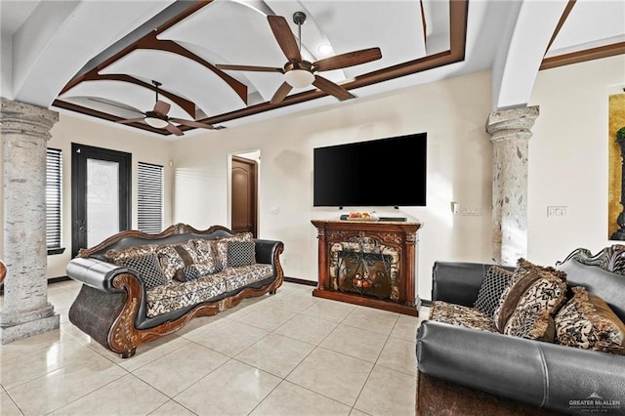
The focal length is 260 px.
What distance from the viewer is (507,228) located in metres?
2.91

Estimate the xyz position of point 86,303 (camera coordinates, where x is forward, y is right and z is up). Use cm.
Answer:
(244, -210, -88)

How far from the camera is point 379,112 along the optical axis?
3844mm

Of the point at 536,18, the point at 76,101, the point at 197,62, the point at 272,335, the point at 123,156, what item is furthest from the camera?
the point at 123,156

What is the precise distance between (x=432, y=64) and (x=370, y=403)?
3421 mm

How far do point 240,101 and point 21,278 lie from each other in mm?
3411

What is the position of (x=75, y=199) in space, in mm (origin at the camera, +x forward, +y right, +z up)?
(4762, -4288, 150)

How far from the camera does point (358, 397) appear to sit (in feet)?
5.82

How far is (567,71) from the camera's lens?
2893 millimetres

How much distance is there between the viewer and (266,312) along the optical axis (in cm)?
322

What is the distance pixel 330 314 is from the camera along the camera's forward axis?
10.5 ft

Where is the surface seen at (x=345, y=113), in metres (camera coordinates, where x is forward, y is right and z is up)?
(4.14, 0.51, 1.48)

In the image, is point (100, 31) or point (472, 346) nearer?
point (472, 346)

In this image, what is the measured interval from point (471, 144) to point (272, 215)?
10.8ft

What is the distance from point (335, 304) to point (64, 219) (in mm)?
4927

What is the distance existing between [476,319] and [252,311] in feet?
7.93

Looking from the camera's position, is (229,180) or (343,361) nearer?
(343,361)

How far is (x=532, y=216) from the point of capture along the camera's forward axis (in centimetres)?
304

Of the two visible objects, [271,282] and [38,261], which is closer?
[38,261]

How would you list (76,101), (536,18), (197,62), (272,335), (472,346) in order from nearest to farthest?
(472,346) < (536,18) < (272,335) < (197,62) < (76,101)

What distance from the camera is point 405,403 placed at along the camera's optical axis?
5.64 ft

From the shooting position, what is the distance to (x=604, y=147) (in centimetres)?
279

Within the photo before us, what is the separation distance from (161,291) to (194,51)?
281 cm
